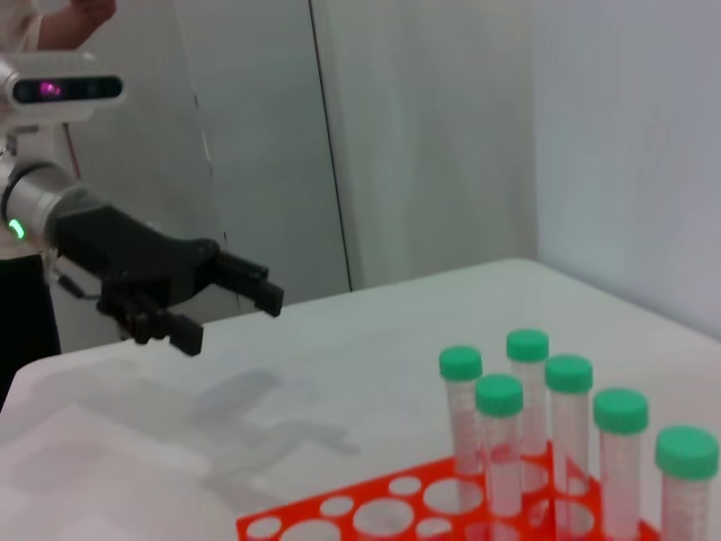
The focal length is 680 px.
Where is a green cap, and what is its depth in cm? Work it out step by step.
Location: (687, 451)
Opposite edges: (687, 427), (687, 480)
Apparent span = 480 - 427 = 53 px
Real span ≈ 2.1 cm
Depth = focal length × real span / apparent span = 680 × 2.1 / 53 = 26.9 cm
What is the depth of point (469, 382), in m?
0.343
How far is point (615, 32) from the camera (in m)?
0.657
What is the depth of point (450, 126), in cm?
112.4
